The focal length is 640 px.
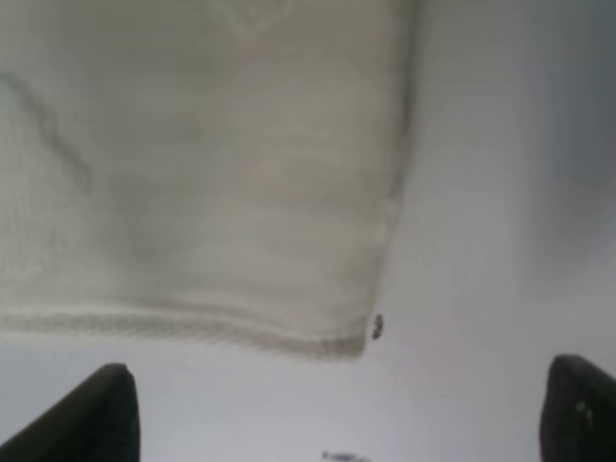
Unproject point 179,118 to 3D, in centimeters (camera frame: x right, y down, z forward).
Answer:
(-2.6, -2.3, 13.1)

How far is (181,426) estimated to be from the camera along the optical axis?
0.523 ft

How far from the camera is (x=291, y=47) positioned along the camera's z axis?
124 mm

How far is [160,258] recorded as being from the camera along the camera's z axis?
144 millimetres

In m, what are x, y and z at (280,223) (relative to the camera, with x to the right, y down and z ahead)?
(-0.006, -0.002, 0.138)

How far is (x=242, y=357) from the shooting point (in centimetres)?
15.2

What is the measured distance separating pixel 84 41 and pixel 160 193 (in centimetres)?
3.4

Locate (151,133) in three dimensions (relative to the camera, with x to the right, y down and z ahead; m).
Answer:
(-0.033, -0.020, 0.133)

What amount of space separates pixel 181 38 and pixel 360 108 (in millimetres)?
38

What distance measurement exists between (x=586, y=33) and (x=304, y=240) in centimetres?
6.9

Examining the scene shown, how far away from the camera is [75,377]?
159mm

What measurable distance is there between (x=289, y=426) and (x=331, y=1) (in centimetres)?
9.9

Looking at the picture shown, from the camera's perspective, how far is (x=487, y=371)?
150 millimetres

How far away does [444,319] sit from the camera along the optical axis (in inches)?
5.72

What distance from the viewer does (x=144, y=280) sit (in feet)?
0.478

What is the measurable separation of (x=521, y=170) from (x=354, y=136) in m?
0.035

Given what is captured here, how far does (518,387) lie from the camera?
15.1 centimetres
